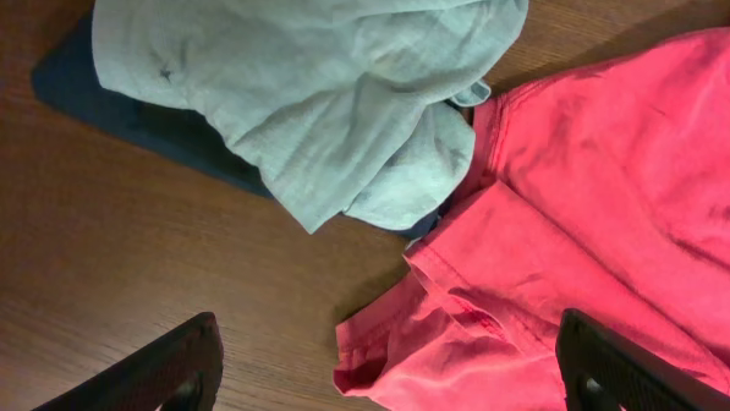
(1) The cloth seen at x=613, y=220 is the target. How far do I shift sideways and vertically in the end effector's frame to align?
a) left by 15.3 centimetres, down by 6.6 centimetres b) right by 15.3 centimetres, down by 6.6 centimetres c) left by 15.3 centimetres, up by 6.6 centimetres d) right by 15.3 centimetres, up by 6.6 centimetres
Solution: b)
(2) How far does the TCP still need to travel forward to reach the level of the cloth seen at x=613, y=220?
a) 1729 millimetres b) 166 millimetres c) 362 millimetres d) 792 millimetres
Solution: b)
